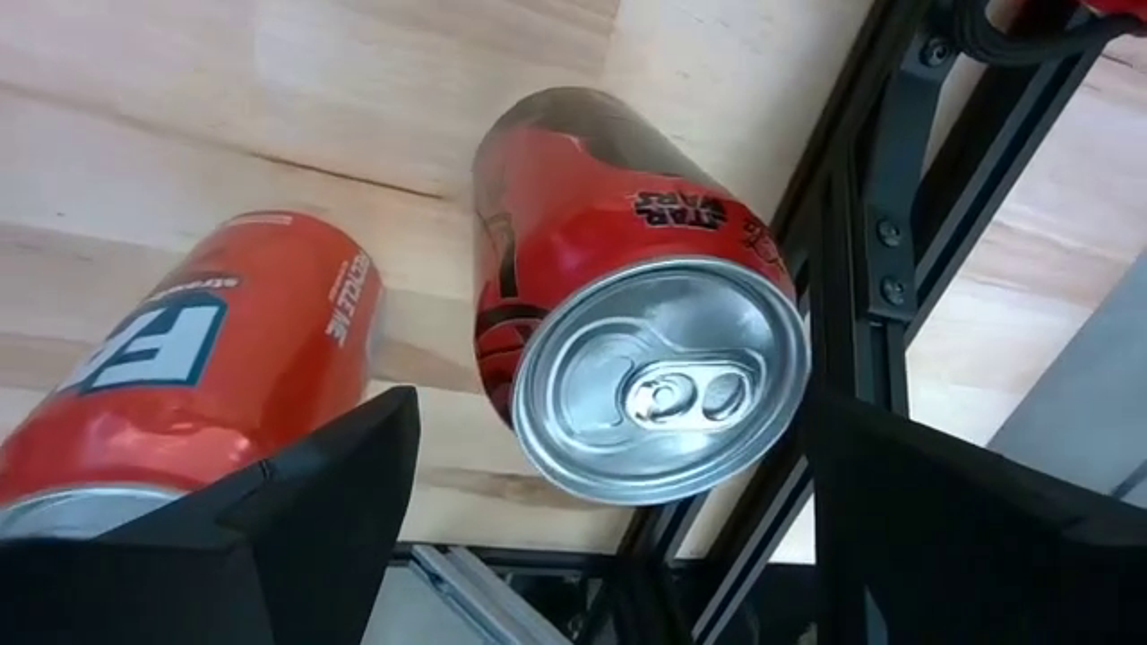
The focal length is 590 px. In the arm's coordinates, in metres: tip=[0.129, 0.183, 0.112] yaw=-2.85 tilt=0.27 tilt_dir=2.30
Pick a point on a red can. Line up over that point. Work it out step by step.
Red can: at (642, 343)
Going straight down, the gripper lands at: (626, 417)
Gap right in the image ≈ 0.001 m
Gap up in the image ≈ 0.018 m
Image right, in the arm's axes = (cos(yaw), sin(yaw)) = (cos(-2.85), sin(-2.85)) = (-0.958, -0.287)
Image up, in the arm's axes = (-sin(yaw), cos(yaw)) = (0.287, -0.958)
Move = gap right × image right + gap up × image up = 0.001 × (-0.958, -0.287) + 0.018 × (0.287, -0.958) = (0.004, -0.018) m
Goal = tip + move = (0.129, 0.183) + (0.004, -0.018) = (0.133, 0.165) m
Distance to move = √(0.004² + (-0.018)²) = 0.018 m
Lined up before moving (within 0.02 m)? 0.018 < 0.02, so yes
